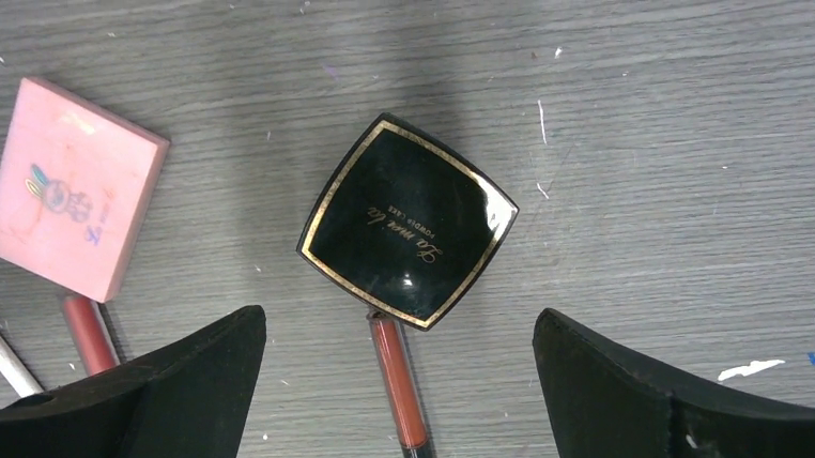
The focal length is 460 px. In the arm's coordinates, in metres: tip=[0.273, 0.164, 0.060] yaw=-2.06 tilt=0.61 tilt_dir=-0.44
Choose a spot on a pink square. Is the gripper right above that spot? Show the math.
Pink square: at (73, 187)
Where the gripper would land: (399, 290)
Offset right in the picture ≈ -0.126 m
Offset up in the picture ≈ 0.038 m
Picture right, in the arm's axes = (cos(yaw), sin(yaw)) = (cos(-2.06), sin(-2.06)) = (-0.470, -0.883)
Picture up, in the arm's axes = (-sin(yaw), cos(yaw)) = (0.883, -0.470)
Move = offset right × picture right + offset up × picture up = -0.126 × (-0.470, -0.883) + 0.038 × (0.883, -0.470) = (0.093, 0.093) m
Goal = tip + move = (0.273, 0.164) + (0.093, 0.093) = (0.366, 0.257) m
Length of the move = √(0.093² + 0.093²) = 0.132 m
Lined up (within 0.02 m)? 0.132 ≥ 0.02, so no
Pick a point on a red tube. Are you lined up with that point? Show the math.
Red tube: at (398, 391)
Where the gripper would land: (399, 290)
Offset right in the picture ≈ -0.001 m
Offset up in the picture ≈ -0.053 m
Picture right, in the arm's axes = (cos(yaw), sin(yaw)) = (cos(-2.06), sin(-2.06)) = (-0.470, -0.883)
Picture up, in the arm's axes = (-sin(yaw), cos(yaw)) = (0.883, -0.470)
Move = offset right × picture right + offset up × picture up = -0.001 × (-0.470, -0.883) + (-0.053) × (0.883, -0.470) = (-0.046, 0.026) m
Goal = tip + move = (0.273, 0.164) + (-0.046, 0.026) = (0.227, 0.190) m
Length of the move = √((-0.046)² + 0.026²) = 0.053 m
Lined up (within 0.02 m)? 0.053 ≥ 0.02, so no
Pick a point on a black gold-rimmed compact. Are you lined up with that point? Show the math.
Black gold-rimmed compact: at (409, 219)
Where the gripper would land: (399, 290)
Offset right in the picture ≈ 0.003 m
Offset up in the picture ≈ 0.028 m
Picture right, in the arm's axes = (cos(yaw), sin(yaw)) = (cos(-2.06), sin(-2.06)) = (-0.470, -0.883)
Picture up, in the arm's axes = (-sin(yaw), cos(yaw)) = (0.883, -0.470)
Move = offset right × picture right + offset up × picture up = 0.003 × (-0.470, -0.883) + 0.028 × (0.883, -0.470) = (0.023, -0.016) m
Goal = tip + move = (0.273, 0.164) + (0.023, -0.016) = (0.296, 0.148) m
Length of the move = √(0.023² + (-0.016)²) = 0.028 m
Lined up (within 0.02 m)? 0.028 ≥ 0.02, so no
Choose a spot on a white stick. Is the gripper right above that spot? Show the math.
White stick: at (4, 365)
Where the gripper would land: (399, 290)
Offset right in the picture ≈ -0.180 m
Offset up in the picture ≈ -0.041 m
Picture right, in the arm's axes = (cos(yaw), sin(yaw)) = (cos(-2.06), sin(-2.06)) = (-0.470, -0.883)
Picture up, in the arm's axes = (-sin(yaw), cos(yaw)) = (0.883, -0.470)
Move = offset right × picture right + offset up × picture up = -0.180 × (-0.470, -0.883) + (-0.041) × (0.883, -0.470) = (0.048, 0.178) m
Goal = tip + move = (0.273, 0.164) + (0.048, 0.178) = (0.321, 0.342) m
Length of the move = √(0.048² + 0.178²) = 0.184 m
Lined up (within 0.02 m)? 0.184 ≥ 0.02, so no
